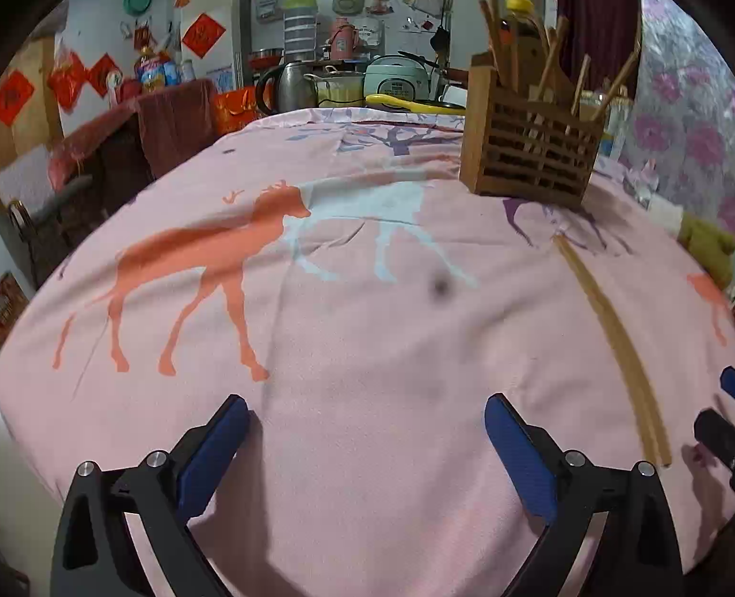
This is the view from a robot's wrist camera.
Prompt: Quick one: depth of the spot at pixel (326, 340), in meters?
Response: 0.137 meters

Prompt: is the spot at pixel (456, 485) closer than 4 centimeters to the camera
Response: no

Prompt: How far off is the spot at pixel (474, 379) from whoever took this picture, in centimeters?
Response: 12.2 centimeters

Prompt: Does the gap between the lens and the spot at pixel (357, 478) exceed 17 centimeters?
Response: no

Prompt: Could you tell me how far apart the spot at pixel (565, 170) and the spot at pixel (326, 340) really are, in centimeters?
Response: 30.1 centimeters

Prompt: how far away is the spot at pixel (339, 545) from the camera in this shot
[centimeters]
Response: 7.2 centimeters

